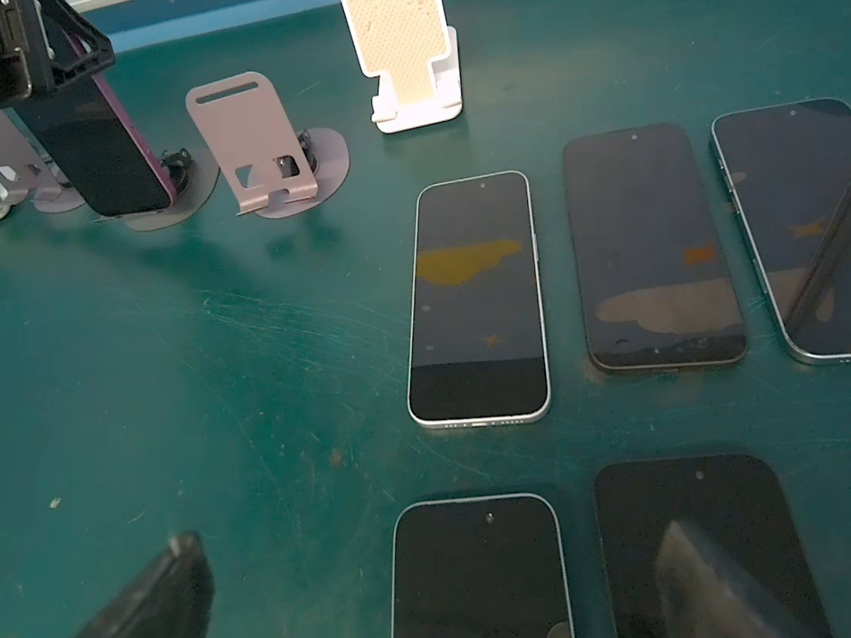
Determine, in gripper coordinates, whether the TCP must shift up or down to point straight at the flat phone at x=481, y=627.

Down

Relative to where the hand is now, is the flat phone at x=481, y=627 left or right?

Right

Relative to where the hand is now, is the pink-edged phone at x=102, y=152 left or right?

Left

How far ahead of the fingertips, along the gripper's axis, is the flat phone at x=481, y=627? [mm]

60mm

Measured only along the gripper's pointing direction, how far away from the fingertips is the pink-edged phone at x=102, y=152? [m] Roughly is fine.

0.28m

